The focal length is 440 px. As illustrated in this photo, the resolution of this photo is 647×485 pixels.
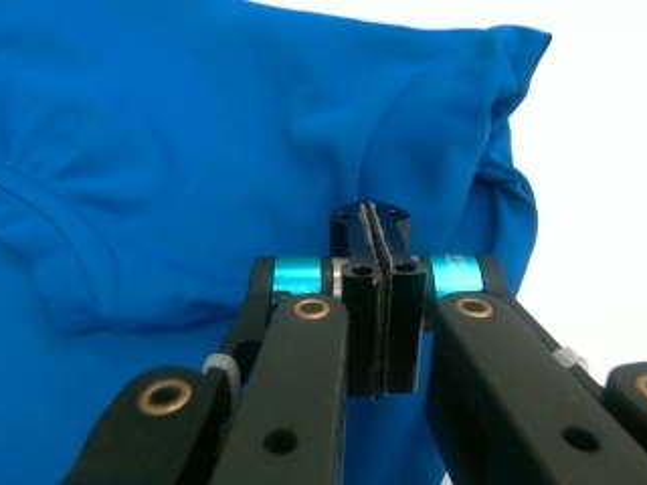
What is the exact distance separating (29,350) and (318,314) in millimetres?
100

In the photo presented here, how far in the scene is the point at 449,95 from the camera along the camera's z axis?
0.460 ft

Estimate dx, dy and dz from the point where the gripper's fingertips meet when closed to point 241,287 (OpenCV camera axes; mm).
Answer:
(-31, 6, 9)

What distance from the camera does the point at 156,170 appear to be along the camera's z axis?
0.499 ft

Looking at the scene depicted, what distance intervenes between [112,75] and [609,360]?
0.200 meters

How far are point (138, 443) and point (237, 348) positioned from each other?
0.92 inches

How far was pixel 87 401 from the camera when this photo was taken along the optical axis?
4.32 inches

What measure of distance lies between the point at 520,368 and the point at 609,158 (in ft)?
0.359

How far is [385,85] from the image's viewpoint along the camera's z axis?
159 millimetres

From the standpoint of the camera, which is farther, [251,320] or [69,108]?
[69,108]

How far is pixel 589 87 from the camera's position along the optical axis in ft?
0.503

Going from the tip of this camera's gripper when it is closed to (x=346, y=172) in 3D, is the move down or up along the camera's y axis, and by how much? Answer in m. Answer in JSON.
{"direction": "up", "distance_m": 0.029}

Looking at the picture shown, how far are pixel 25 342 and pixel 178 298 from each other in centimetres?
4.9

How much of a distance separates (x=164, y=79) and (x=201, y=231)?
0.080 metres

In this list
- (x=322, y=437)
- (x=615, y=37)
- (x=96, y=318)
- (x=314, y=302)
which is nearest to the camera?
(x=322, y=437)

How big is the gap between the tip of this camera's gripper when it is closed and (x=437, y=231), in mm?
24

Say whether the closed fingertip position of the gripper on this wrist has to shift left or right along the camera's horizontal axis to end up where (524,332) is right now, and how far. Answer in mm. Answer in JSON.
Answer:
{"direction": "right", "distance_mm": 23}

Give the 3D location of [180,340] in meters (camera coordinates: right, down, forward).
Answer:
(-0.037, 0.026, 0.115)

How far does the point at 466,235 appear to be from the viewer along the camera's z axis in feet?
0.385

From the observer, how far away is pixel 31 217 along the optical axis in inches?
5.46

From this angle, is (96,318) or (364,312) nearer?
(364,312)

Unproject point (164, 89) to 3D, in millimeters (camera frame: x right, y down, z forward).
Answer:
(-63, -61, 175)

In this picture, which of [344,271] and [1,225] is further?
[1,225]

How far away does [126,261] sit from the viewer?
128mm

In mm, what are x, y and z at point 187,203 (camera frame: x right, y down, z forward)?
(-44, -13, 143)

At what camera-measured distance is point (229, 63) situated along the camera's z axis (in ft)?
0.583

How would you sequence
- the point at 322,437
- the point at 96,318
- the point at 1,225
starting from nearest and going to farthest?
the point at 322,437 → the point at 96,318 → the point at 1,225
